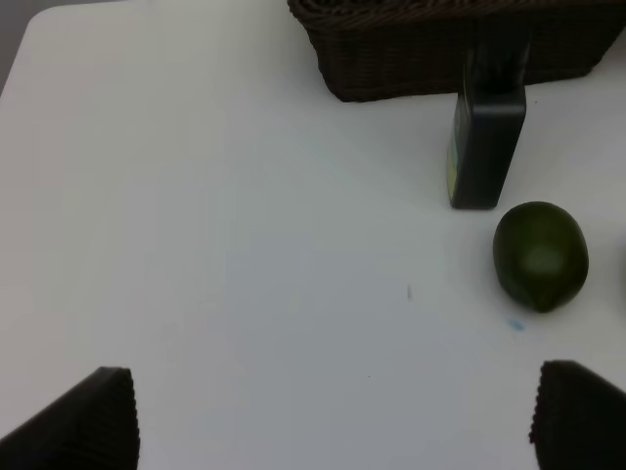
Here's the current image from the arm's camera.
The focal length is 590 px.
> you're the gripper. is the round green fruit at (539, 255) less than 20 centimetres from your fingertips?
Nope.
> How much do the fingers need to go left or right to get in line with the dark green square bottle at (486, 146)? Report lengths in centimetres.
10.8 centimetres right.
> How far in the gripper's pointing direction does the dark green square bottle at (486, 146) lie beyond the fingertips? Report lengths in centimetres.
Looks like 27.8 centimetres.
